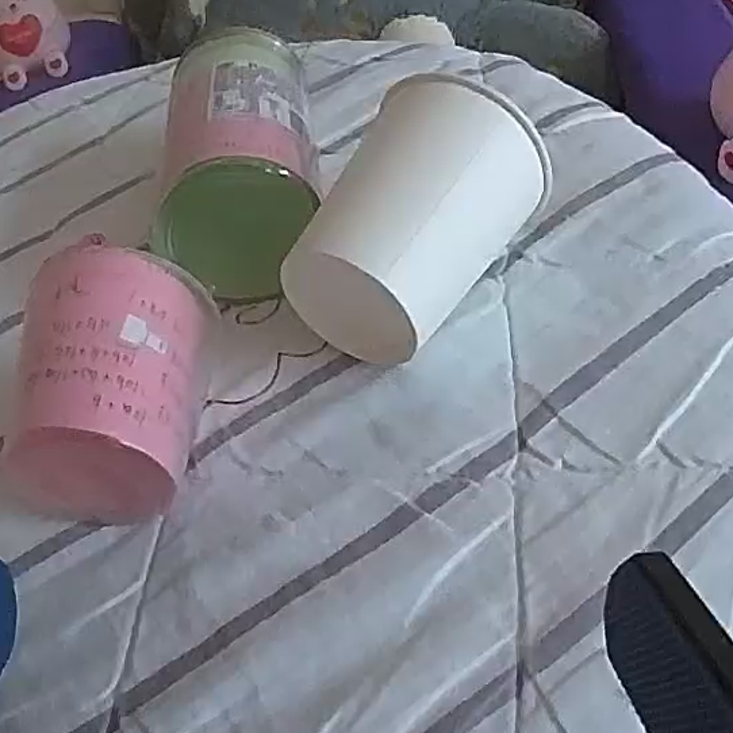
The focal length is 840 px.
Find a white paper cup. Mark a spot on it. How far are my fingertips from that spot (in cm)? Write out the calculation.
Where the fingertips would meet: pixel (312, 570), depth ~ 12.9 cm
White paper cup: pixel (452, 172), depth ~ 26.8 cm
Ahead = object depth - fingertip depth = 26.8 - 12.9 = 13.9 cm
Right of the fingertips ~ 4.7 cm
Down from the fingertips ~ -9.2 cm
Total distance = sqrt(ahead**2 + right**2 + down**2) = sqrt(13.9**2 + 4.7**2 + (-9.2)**2) = 17.3 cm
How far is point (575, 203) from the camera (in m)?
0.330
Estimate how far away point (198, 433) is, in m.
0.279
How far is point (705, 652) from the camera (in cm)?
8.2
